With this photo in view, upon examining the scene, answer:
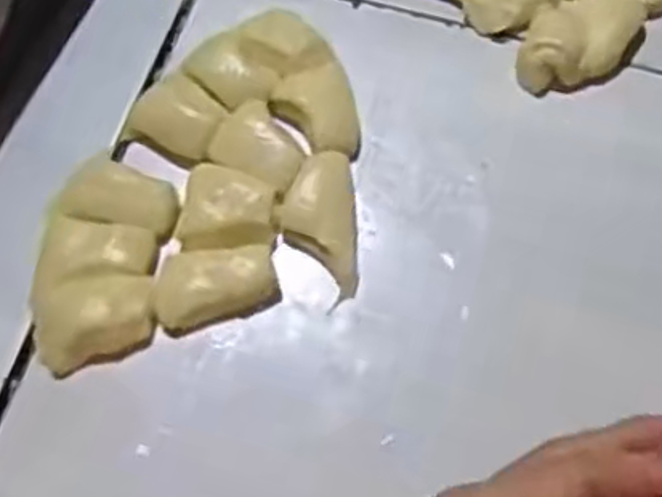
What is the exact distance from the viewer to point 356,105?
0.50 metres

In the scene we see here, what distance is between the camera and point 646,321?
0.47m

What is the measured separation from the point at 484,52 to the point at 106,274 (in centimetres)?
22.4

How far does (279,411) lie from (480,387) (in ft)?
0.30

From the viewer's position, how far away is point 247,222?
47.0 cm

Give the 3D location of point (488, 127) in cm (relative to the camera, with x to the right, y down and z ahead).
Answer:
(8.2, -6.3, 49.9)

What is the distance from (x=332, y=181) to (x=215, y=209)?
57 millimetres

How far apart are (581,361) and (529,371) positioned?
0.086ft

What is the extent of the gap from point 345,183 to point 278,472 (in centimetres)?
13.6

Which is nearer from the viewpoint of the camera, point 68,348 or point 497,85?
point 68,348

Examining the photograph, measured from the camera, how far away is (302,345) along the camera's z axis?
0.46 m

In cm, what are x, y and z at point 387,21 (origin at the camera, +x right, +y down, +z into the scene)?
(3.1, -12.4, 52.2)

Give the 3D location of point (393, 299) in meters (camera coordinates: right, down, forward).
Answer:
(0.030, 0.023, 0.469)

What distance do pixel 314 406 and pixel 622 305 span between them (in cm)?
15.6

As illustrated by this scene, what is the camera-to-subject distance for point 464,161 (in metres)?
0.49

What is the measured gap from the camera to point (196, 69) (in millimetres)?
492

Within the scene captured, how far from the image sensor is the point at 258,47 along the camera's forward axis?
0.49 metres

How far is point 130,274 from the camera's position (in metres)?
0.47

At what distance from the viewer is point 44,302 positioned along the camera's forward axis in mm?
466
